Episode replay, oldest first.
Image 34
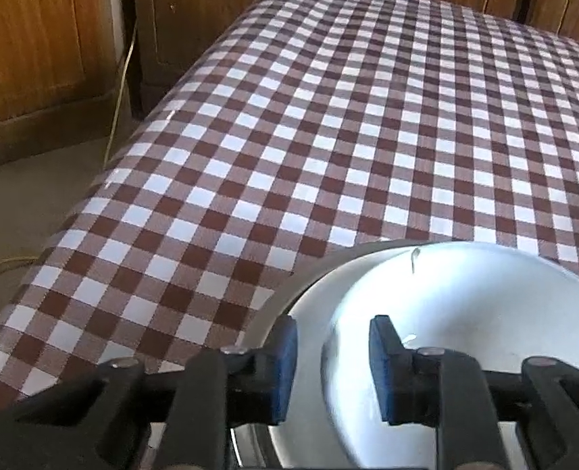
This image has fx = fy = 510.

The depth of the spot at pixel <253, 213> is 0.31 meters.
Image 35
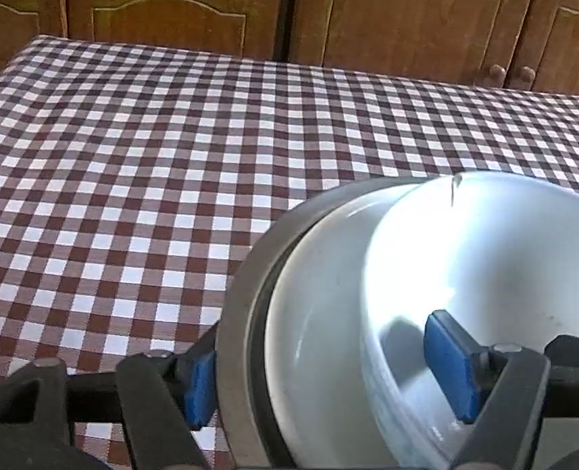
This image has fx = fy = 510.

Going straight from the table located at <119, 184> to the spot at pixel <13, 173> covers 0.11 meters.
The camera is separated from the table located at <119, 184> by 0.42 meters.
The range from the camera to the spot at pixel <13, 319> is 0.31 meters.
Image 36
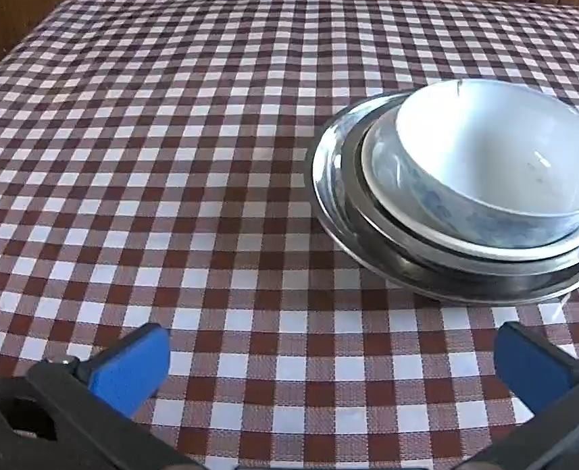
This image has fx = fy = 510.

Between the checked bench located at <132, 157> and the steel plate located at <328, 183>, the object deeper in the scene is the checked bench.
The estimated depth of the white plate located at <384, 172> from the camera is 0.29 meters.
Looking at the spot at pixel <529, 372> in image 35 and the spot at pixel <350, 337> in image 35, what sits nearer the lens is the spot at pixel <529, 372> in image 35.
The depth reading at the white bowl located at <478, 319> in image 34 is 0.18 meters.
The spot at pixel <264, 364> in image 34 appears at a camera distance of 0.11 meters.
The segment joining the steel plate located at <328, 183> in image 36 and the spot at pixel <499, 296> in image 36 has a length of 0.13 meters.
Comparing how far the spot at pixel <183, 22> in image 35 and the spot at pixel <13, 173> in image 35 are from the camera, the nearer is the spot at pixel <13, 173> in image 35.
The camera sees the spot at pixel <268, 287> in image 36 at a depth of 0.30 meters.
